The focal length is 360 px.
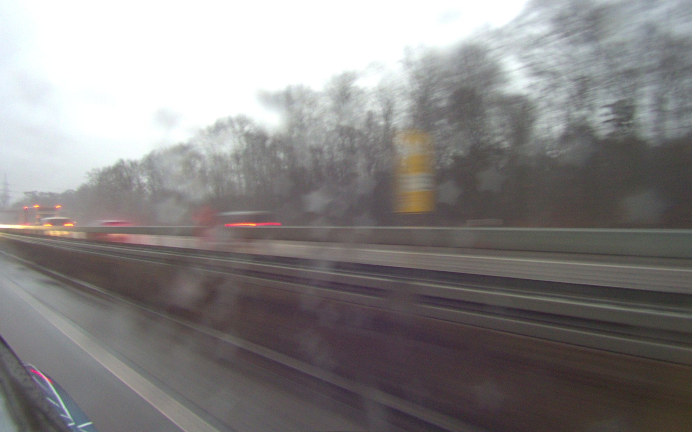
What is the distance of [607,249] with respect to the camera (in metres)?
2.64

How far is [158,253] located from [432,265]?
6213mm

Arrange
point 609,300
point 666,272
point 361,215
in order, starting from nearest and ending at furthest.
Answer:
point 666,272, point 609,300, point 361,215

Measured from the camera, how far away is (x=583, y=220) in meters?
2.74

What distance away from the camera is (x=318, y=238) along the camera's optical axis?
459 cm

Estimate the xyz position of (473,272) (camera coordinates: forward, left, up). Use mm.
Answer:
(3749, -1381, -588)

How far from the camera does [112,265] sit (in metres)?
10.4

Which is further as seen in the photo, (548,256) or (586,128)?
(586,128)

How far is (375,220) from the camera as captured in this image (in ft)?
13.4

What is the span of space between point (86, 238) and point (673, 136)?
38.8 meters

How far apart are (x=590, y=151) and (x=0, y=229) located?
183 feet

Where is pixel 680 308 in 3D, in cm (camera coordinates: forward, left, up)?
(249, -235, -63)

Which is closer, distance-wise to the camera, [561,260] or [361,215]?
[561,260]

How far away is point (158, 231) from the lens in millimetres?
7821

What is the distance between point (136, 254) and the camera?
26.5ft

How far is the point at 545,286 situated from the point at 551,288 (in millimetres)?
49

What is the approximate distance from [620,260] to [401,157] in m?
17.3

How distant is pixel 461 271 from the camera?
154 inches

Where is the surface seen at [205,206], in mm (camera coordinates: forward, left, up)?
(70775, 26477, 1597)

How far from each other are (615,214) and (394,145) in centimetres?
1804

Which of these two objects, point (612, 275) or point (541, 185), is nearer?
point (612, 275)

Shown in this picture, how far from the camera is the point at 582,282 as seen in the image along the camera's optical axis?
126 inches

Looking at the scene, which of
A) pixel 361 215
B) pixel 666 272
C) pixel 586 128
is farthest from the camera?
pixel 586 128
